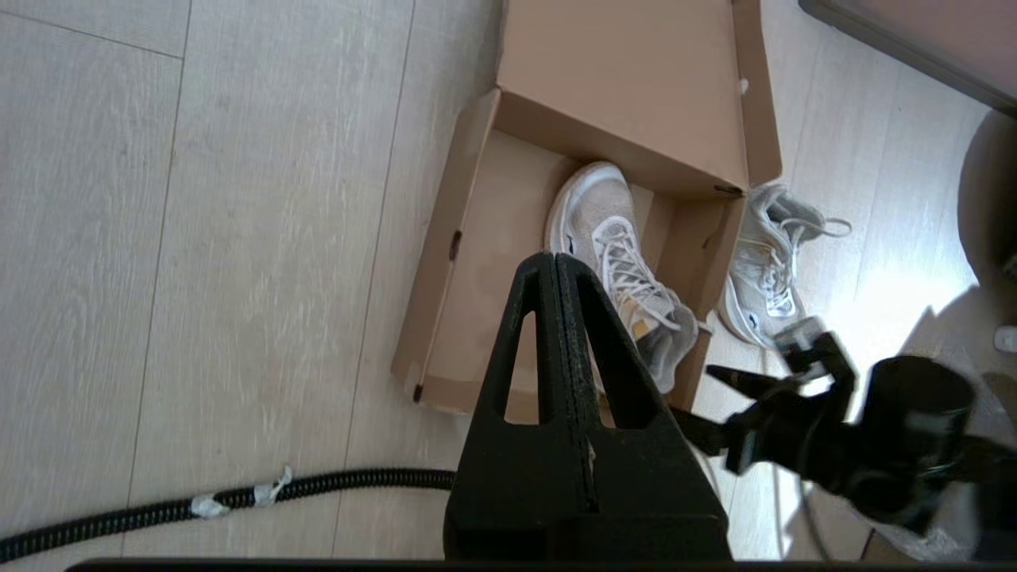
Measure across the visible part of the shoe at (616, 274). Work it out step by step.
True size ~ 26.8 cm
Edge pixels: (568, 180), (673, 385)
Size in pixels = sqrt((673 - 568)**2 + (385 - 180)**2) = 230 px
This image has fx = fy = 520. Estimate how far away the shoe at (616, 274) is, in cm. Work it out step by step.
Depth = focal length * true size / size in pixels = 520 * 26.8 / 230 = 60.6 cm
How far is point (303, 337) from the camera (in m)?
0.560
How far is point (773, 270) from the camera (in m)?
0.690
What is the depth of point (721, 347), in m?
0.783
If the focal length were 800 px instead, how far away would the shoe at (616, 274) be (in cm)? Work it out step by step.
Depth = focal length * true size / size in pixels = 800 * 26.8 / 230 = 93.2 cm
